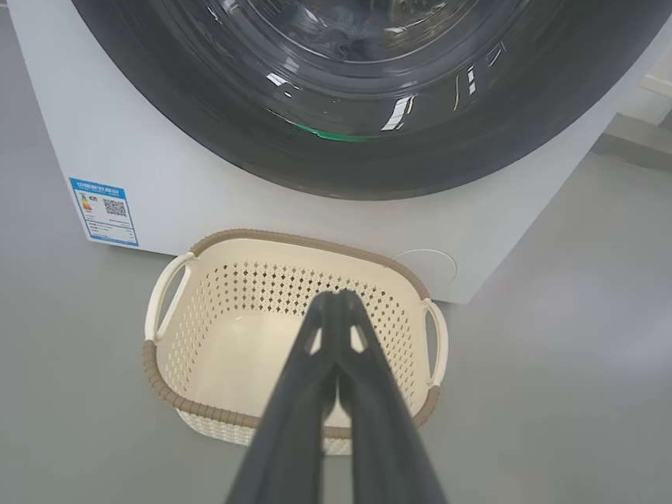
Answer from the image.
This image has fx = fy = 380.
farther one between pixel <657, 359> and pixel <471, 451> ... pixel <657, 359>
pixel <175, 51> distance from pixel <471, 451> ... 0.525 meters
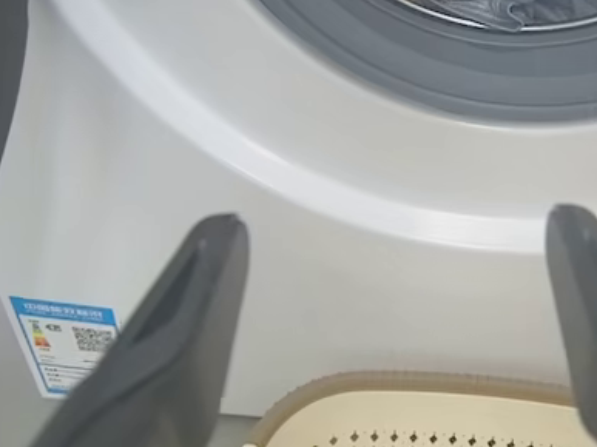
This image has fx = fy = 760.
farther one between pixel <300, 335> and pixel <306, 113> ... pixel <300, 335>
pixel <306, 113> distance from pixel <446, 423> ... 0.208 meters
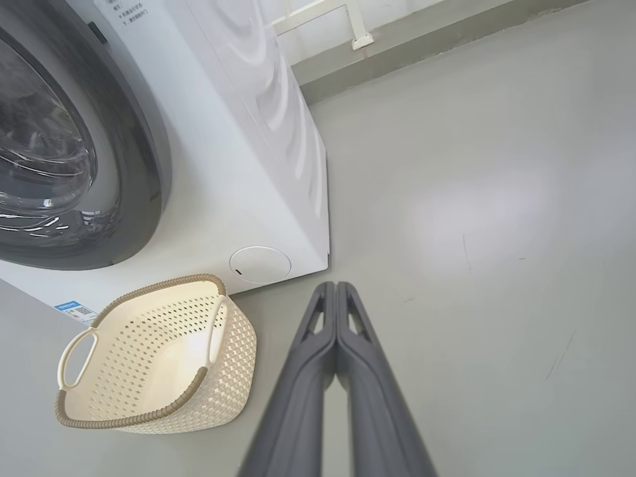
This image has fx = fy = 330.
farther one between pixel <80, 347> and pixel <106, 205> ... pixel <80, 347>
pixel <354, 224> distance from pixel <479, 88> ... 0.478 meters
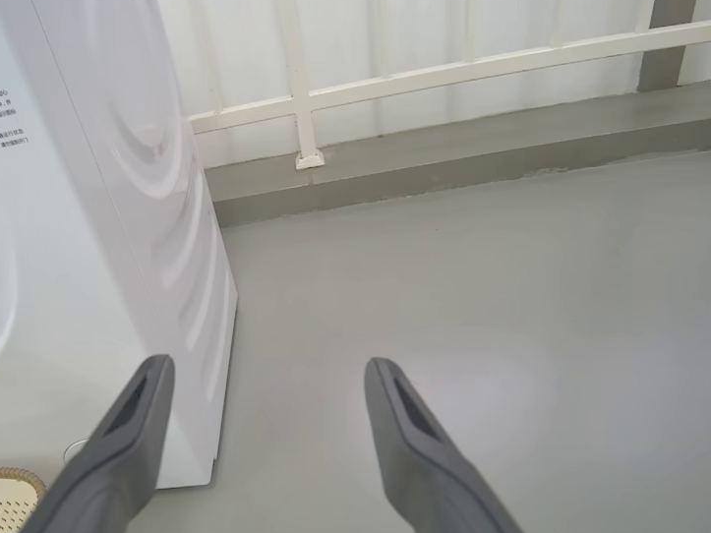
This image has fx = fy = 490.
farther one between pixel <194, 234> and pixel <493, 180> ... pixel <493, 180>
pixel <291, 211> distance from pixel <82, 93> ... 0.778 meters
